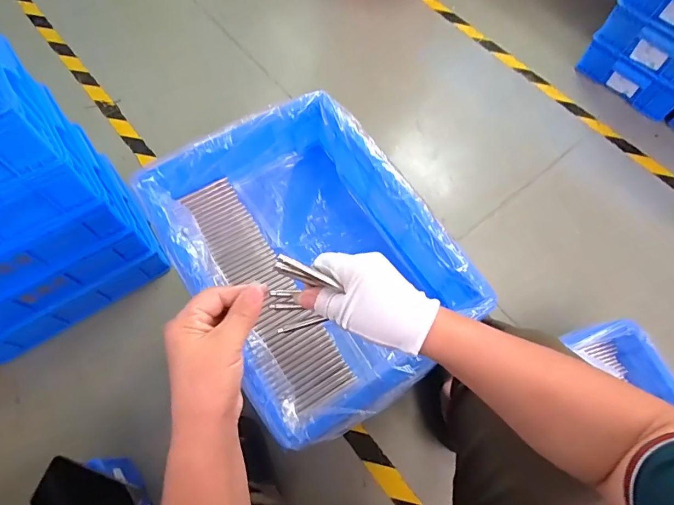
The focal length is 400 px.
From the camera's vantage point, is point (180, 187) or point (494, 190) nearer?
point (180, 187)

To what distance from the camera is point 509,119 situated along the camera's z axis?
1.07m

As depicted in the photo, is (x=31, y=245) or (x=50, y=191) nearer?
(x=50, y=191)

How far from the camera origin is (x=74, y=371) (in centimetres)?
83.4

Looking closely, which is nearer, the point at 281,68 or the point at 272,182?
the point at 272,182

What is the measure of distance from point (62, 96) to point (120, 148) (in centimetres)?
24.6

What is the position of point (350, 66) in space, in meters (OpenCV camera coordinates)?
(0.057, -0.761, 1.634)

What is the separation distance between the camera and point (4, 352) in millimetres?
799

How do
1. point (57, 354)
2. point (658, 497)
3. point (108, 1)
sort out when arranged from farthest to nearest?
point (108, 1), point (57, 354), point (658, 497)

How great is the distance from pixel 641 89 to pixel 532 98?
0.27 meters

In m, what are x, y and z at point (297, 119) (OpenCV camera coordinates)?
(-0.059, -0.198, 0.592)

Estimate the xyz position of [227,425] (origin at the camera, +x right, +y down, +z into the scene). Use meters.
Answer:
(-0.083, 0.131, 0.304)

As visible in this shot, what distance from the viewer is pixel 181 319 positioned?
12.43 inches

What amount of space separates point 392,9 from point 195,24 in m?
0.69

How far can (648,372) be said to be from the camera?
2.519ft

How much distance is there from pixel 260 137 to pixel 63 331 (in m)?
0.63

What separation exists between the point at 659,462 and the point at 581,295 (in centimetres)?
84.4

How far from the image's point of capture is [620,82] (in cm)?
110.3

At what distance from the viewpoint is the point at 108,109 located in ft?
3.59

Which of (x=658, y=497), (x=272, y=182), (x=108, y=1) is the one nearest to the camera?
(x=658, y=497)

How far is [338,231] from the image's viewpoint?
24.64 inches

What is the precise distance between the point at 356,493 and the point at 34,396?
2.234 feet

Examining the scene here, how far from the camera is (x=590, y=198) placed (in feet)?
3.44
